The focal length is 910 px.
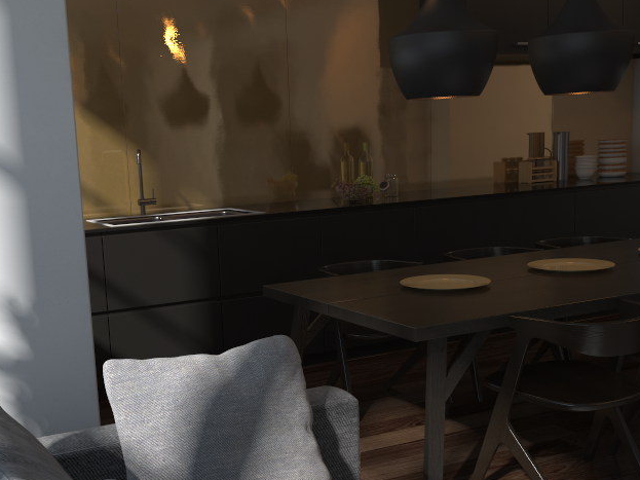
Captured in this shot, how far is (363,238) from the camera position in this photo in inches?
207

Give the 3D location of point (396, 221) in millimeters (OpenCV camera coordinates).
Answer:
(437, -103, 5356)

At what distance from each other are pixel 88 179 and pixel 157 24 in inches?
38.4

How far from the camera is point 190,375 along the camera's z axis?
6.43 ft

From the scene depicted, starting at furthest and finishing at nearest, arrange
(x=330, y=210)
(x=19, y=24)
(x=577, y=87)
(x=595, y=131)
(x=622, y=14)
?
(x=595, y=131), (x=622, y=14), (x=330, y=210), (x=577, y=87), (x=19, y=24)

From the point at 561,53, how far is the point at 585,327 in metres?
1.31

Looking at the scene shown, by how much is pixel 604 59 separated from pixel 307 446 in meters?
2.38

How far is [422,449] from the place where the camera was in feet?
12.3

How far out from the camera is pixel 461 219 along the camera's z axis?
5.59 metres

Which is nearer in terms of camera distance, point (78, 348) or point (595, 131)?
point (78, 348)

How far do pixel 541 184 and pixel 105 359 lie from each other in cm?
329

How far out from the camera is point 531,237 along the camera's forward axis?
5887 millimetres

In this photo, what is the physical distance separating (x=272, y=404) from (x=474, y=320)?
3.95ft

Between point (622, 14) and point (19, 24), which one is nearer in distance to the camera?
point (19, 24)

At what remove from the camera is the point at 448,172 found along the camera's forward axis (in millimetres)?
6397

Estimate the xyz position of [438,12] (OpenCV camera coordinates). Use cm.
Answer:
(43, -83, 347)

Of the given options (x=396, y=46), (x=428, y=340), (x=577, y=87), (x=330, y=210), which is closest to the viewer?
(x=428, y=340)

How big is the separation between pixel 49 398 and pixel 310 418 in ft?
2.29

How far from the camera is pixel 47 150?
7.26ft

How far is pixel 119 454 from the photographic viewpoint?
1956mm

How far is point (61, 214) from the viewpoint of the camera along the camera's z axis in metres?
2.24

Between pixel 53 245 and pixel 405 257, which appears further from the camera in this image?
pixel 405 257

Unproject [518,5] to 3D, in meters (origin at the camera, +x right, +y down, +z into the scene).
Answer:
(1.23, -1.45, 5.96)
